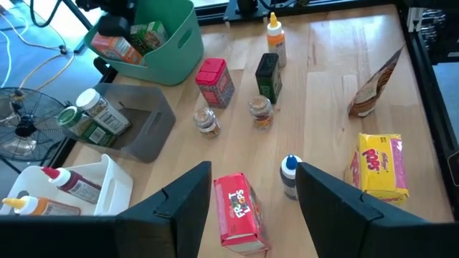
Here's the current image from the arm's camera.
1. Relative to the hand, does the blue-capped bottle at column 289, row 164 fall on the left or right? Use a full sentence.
To line up with the blue-capped bottle at column 289, row 164, the gripper must shift right.
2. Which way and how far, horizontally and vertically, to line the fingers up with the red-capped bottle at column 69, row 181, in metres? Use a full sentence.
Before approaching the red-capped bottle at column 69, row 181, the arm must first move 0.281 metres to the left and 0.154 metres down.
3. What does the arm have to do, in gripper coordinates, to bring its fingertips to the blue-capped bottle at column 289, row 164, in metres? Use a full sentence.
In the end effector's own frame, reaching the blue-capped bottle at column 289, row 164 takes a move of 0.060 metres to the right, 0.080 metres down and 0.158 metres forward.
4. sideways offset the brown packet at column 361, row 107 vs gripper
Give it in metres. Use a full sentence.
The lateral move that lines the hand up with the brown packet at column 361, row 107 is 0.202 metres to the right.
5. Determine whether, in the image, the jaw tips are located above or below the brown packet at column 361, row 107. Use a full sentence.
In the image, the jaw tips are below the brown packet at column 361, row 107.
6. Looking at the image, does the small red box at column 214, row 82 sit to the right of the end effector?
No
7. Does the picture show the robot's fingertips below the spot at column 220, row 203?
No.
